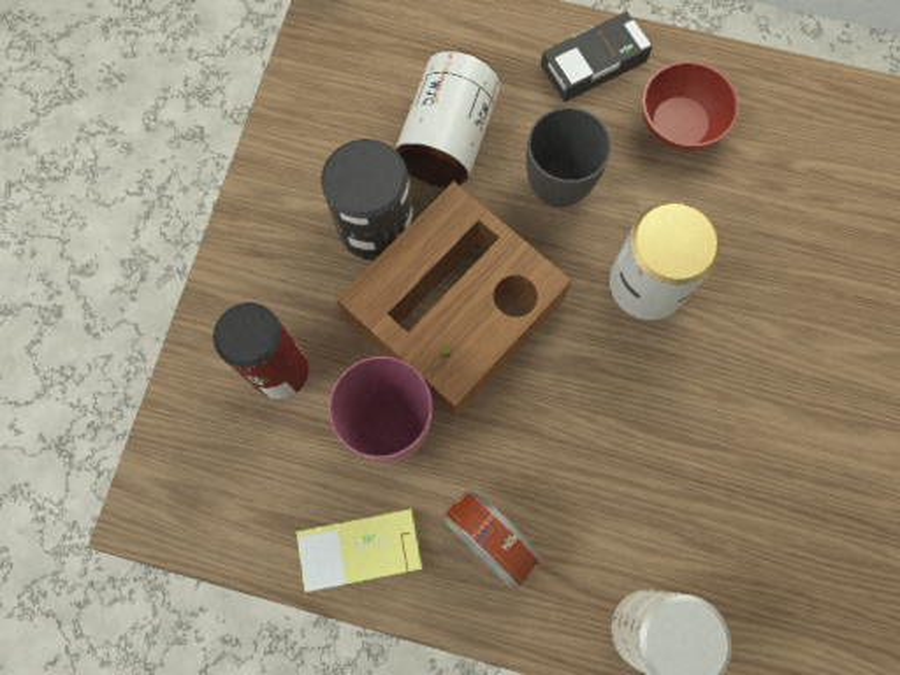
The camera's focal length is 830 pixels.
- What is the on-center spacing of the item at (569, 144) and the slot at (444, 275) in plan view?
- around 0.160 m
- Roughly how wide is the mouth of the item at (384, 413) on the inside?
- around 0.076 m
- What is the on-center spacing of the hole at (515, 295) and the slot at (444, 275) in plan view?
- around 0.066 m
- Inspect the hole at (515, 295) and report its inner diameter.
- around 0.039 m
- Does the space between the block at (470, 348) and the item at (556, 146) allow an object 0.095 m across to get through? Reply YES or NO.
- NO
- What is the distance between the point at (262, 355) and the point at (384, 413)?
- around 0.156 m
